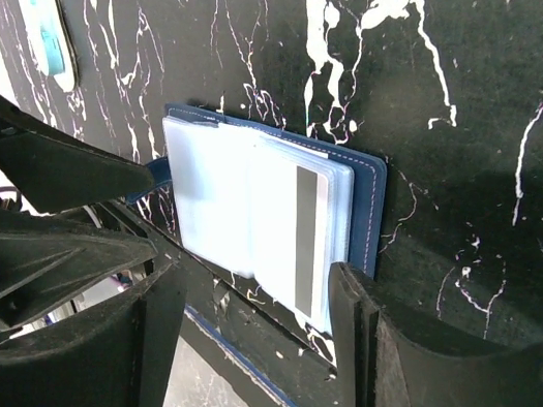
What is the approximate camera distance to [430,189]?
0.153 metres

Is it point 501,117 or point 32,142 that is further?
point 32,142

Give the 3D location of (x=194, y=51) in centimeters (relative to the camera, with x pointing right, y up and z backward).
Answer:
(-4.3, 8.6, -23.5)

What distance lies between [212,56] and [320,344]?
176 millimetres

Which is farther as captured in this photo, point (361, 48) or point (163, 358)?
point (361, 48)

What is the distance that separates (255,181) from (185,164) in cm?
5.7

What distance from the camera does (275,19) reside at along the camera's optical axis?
0.597 ft

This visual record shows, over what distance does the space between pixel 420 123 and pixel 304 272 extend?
0.095 meters

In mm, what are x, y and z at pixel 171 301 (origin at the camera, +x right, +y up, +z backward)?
(-31, -30, -123)

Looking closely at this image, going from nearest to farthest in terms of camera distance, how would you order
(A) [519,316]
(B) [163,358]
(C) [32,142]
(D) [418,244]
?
(B) [163,358]
(A) [519,316]
(D) [418,244]
(C) [32,142]

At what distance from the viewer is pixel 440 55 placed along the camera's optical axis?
13.4 cm

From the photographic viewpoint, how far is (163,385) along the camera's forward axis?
11.5 cm

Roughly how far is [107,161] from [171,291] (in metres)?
0.141

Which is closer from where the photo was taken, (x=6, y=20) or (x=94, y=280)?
(x=94, y=280)

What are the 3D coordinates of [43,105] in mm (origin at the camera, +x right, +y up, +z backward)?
(-281, 120, -509)

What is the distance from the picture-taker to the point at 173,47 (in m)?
0.250

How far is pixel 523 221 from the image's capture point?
13.1cm

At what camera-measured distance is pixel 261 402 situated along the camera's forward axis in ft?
1.075

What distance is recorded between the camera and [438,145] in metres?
0.145

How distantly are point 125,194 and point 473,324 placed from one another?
205 millimetres

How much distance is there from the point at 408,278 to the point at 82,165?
0.615ft

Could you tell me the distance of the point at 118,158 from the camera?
0.242 metres

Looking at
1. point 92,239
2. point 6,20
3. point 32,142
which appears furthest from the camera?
point 6,20
